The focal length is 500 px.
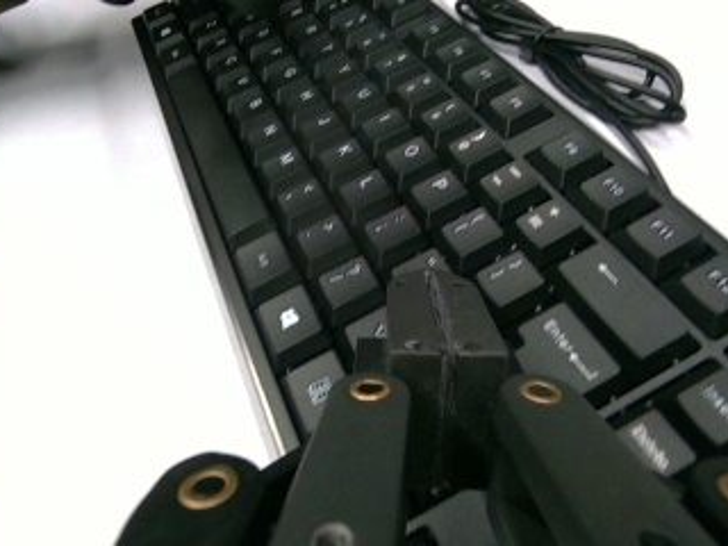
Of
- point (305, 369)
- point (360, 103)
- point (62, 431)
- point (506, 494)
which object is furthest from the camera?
point (360, 103)

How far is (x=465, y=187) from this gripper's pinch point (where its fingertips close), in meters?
0.060

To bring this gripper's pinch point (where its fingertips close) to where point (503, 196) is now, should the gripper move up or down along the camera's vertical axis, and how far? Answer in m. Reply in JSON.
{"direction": "up", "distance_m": 0.029}

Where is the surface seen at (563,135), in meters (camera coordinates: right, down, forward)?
(0.062, -0.043, 0.153)

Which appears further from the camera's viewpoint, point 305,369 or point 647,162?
point 647,162

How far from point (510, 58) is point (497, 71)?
1.86 inches

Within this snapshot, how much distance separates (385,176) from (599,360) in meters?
0.090

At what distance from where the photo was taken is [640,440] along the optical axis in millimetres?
103

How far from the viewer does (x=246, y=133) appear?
19.1 cm

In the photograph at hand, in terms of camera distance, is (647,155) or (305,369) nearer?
(305,369)

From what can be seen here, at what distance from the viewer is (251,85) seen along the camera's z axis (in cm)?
20.7

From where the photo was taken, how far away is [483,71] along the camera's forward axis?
0.178 m

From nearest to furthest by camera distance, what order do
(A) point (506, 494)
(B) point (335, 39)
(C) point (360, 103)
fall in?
(A) point (506, 494) < (C) point (360, 103) < (B) point (335, 39)

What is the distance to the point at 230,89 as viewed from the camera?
209 mm

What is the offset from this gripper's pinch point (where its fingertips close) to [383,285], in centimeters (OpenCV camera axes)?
(-0.6, -0.3, 3.3)

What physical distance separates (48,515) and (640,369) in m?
0.159

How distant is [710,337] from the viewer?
0.114 metres

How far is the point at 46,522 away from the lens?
0.137 meters

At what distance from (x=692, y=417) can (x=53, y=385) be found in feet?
0.594

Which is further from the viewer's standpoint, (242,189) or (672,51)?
(672,51)

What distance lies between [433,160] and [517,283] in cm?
5.4

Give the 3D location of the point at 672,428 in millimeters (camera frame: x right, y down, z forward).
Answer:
(66, 33, 103)

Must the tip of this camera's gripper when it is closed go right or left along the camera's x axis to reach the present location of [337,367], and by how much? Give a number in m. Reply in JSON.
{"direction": "left", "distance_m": 0.019}

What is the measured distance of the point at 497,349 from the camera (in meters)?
0.072

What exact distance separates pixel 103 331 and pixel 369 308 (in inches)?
3.79

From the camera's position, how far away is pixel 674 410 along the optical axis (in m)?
0.106

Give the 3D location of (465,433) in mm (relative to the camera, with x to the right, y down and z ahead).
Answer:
(15, 24, 74)
